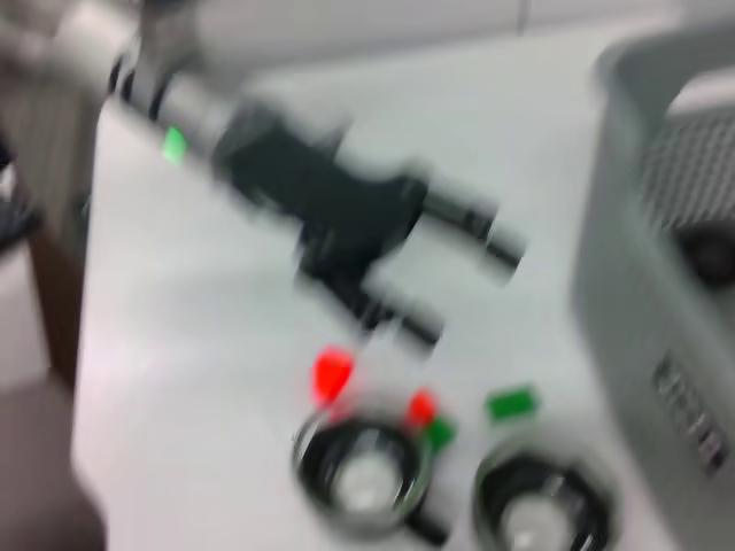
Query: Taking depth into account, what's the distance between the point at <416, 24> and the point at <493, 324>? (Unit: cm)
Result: ~34.1 cm
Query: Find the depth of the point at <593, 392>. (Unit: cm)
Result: ~44.7 cm
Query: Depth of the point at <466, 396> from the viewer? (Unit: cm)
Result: ~45.2 cm
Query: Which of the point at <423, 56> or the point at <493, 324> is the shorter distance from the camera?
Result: The point at <493, 324>
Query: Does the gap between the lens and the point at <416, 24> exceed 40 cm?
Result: Yes
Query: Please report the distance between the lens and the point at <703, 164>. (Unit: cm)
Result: ~44.4 cm
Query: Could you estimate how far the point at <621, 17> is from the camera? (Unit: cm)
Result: ~70.3 cm
